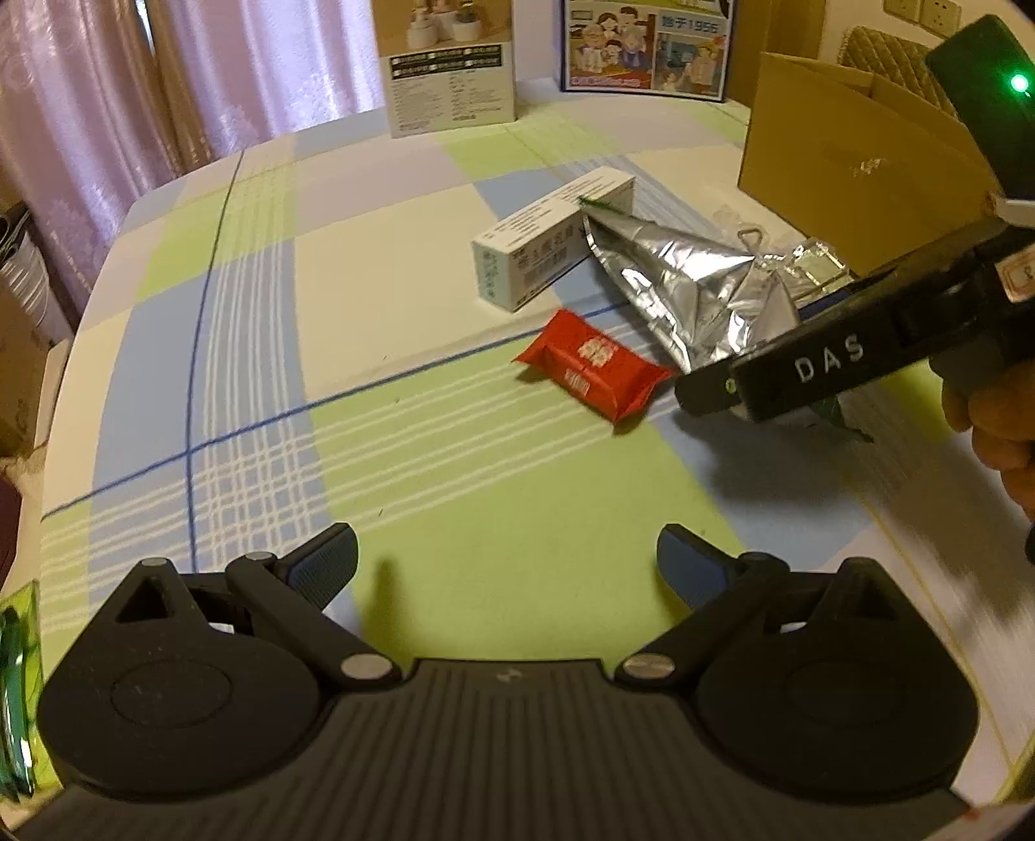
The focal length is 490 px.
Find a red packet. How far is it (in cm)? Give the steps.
Location: (580, 357)
Edge pixels: (541, 333), (648, 400)
Span in the image = √((648 - 541)² + (400 - 333)²) = 126 px
Real span ≈ 5.6 cm
Distance = focal length × real span / span in the image = 490 × 5.6 / 126 = 21.8 cm
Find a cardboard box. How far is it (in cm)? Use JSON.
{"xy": [447, 54], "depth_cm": 36.5}
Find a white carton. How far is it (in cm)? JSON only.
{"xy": [537, 243], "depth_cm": 23.9}
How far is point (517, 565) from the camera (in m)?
0.176
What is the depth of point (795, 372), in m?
0.100
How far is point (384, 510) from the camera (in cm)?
19.1
